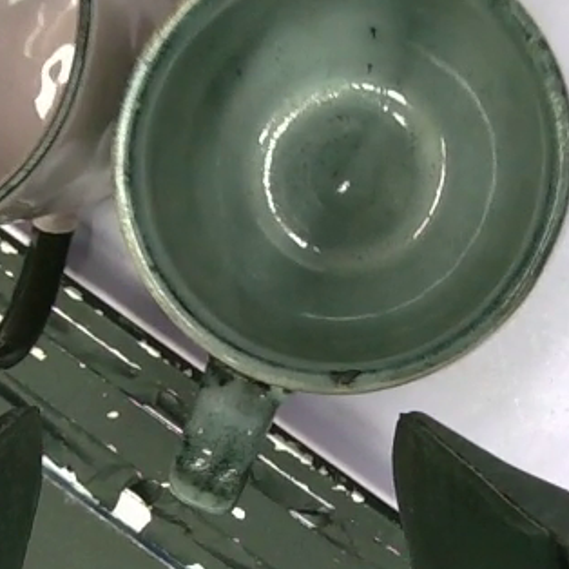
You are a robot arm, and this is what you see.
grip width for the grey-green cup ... 8 cm
